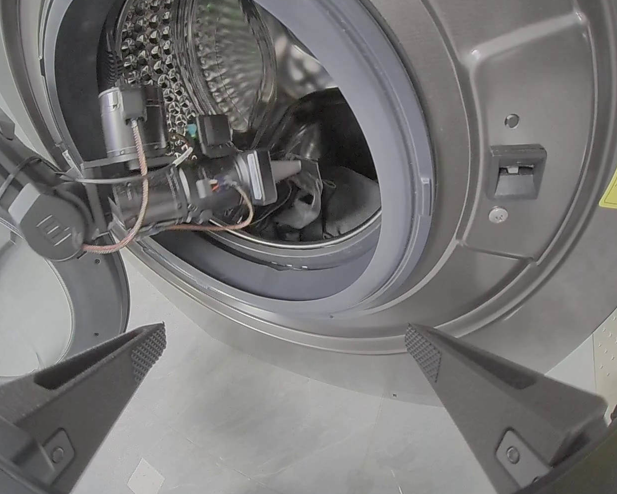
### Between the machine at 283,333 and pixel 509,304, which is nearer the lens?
Pixel 509,304

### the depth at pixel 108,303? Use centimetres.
~30.5 cm

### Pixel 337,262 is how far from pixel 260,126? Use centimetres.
~32.9 cm

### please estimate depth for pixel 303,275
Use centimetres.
~27.1 cm

